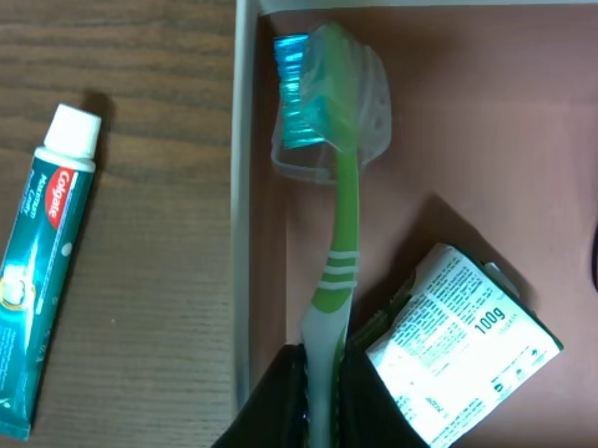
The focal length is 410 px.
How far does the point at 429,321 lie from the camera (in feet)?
0.462

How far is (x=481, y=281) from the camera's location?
140 mm

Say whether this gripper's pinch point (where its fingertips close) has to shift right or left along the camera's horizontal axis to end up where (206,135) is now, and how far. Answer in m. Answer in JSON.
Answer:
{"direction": "left", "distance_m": 0.042}

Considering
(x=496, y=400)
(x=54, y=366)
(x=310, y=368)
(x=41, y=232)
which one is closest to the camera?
(x=310, y=368)

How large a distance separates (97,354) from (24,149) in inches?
3.80

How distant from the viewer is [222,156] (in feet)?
0.579

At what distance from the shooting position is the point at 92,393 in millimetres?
181

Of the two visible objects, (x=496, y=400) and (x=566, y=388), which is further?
(x=566, y=388)

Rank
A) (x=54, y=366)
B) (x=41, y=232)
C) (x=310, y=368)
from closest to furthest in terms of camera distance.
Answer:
(x=310, y=368) → (x=41, y=232) → (x=54, y=366)

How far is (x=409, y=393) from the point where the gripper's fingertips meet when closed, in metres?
0.065

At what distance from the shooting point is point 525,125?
6.51 inches

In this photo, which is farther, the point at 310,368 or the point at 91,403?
the point at 91,403

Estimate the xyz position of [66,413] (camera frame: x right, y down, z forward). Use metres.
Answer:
(-0.103, 0.085, 0.182)

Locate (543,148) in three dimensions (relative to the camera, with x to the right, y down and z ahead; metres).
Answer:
(0.103, -0.032, 0.165)

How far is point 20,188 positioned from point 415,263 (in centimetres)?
17.6

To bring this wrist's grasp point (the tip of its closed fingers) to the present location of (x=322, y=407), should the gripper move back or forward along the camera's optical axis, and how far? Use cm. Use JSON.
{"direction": "back", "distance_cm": 1.9}

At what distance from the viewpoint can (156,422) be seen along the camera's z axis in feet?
0.589

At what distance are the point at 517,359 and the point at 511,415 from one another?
0.146 ft

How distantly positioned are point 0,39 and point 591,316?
11.15 inches

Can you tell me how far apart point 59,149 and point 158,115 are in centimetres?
4.2

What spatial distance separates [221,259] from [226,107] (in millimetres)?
66

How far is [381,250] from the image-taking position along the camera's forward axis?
6.69 inches

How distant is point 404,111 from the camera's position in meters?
0.169

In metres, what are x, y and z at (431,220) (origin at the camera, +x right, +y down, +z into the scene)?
(0.056, -0.001, 0.169)

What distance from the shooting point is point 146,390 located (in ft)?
0.589

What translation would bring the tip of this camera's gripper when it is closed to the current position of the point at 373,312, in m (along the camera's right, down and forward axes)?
(0.029, 0.003, 0.074)

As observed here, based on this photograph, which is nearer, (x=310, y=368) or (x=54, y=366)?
(x=310, y=368)
